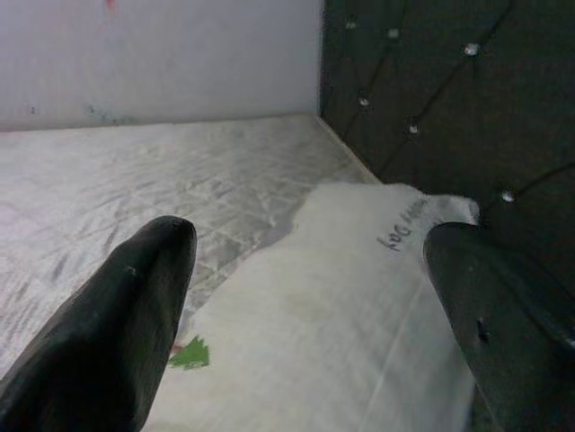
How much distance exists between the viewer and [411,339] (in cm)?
34.9

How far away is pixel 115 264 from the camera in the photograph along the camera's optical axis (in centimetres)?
7.2

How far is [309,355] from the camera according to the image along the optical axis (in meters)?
0.327

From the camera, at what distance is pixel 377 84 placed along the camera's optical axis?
90.1cm

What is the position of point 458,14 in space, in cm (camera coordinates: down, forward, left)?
(-33.2, 60.3, -27.7)

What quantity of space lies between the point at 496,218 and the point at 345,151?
592 mm

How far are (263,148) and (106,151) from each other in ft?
1.549

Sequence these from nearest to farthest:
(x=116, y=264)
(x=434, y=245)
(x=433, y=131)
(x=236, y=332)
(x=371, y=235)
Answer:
(x=116, y=264)
(x=434, y=245)
(x=236, y=332)
(x=371, y=235)
(x=433, y=131)

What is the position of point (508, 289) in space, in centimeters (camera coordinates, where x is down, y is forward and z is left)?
(1.3, 6.6, -3.9)

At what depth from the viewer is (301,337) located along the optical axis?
0.341m

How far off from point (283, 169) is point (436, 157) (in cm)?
42.7

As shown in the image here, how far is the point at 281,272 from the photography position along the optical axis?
1.371 ft

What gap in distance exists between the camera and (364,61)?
961mm

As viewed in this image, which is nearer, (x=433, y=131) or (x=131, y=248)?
(x=131, y=248)

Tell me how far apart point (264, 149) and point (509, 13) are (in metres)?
0.727

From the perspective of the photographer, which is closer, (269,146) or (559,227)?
(559,227)

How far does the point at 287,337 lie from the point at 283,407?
6.1 centimetres

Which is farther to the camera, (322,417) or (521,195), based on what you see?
(521,195)

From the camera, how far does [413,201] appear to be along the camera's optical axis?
544 millimetres

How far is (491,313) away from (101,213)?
2.870 feet

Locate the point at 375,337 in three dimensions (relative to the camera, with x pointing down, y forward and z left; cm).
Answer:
(11.3, 34.3, -7.9)

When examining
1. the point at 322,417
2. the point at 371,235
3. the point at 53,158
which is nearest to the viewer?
the point at 322,417

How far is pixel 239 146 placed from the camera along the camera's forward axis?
1.139 m
